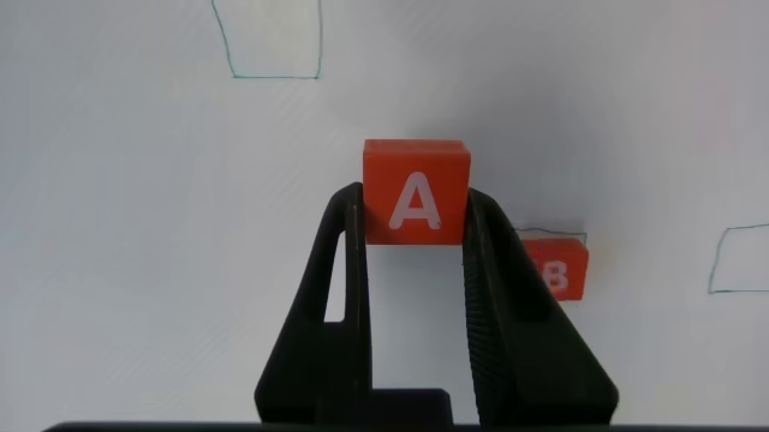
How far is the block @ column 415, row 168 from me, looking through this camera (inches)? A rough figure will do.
The depth is 4 inches.
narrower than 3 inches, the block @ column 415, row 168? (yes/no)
yes
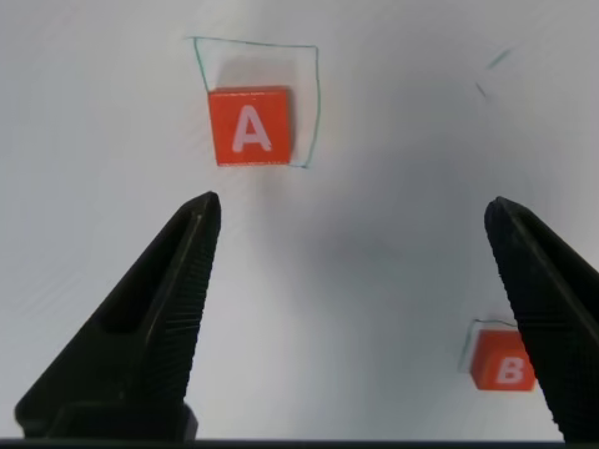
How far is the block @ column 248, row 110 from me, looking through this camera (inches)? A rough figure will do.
The depth is 6 inches.
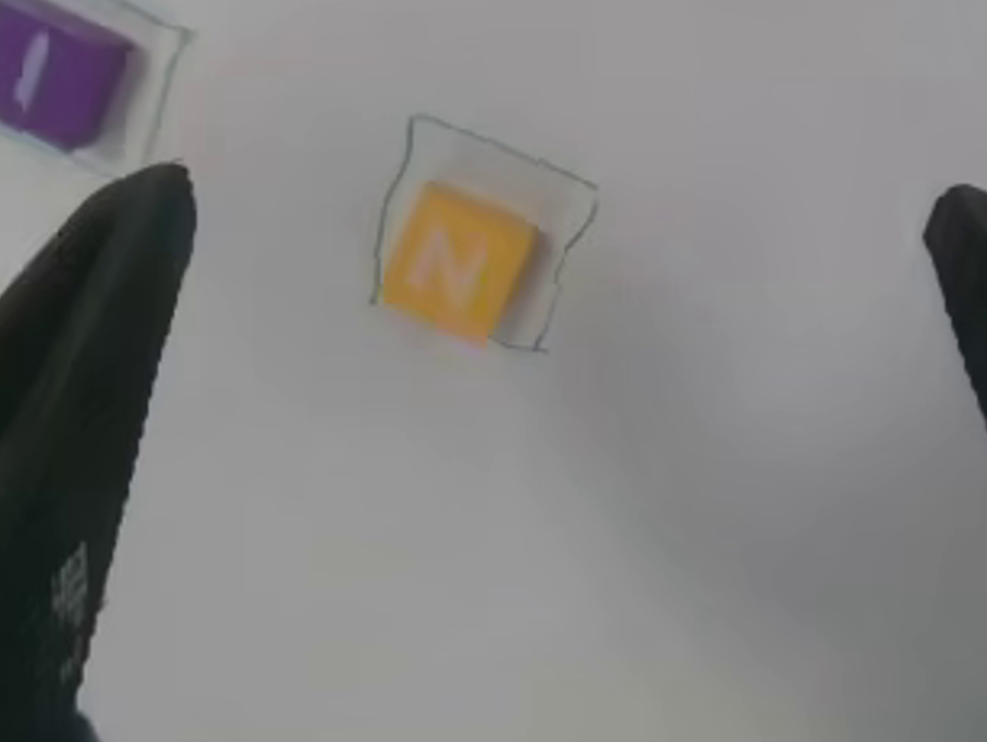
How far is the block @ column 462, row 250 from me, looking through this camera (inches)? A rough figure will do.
The depth is 10 inches.
